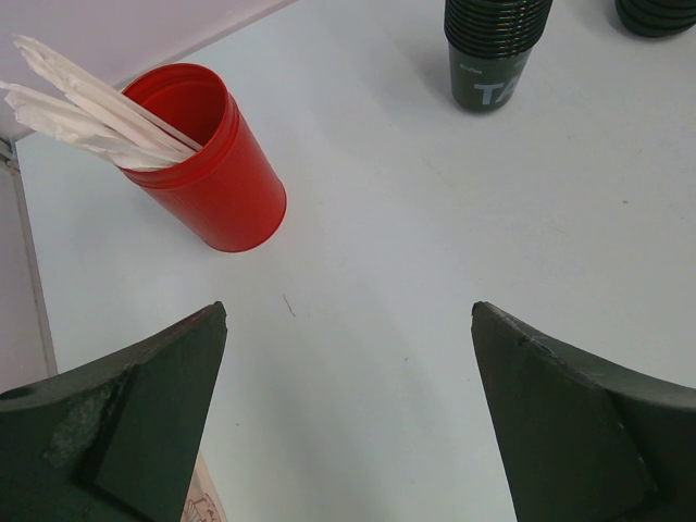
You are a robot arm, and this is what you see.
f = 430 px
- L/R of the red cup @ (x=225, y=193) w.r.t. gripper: Left
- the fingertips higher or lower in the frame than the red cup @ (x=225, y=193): Lower
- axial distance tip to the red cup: 0.19 metres
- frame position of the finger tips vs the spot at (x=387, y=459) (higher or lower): Higher
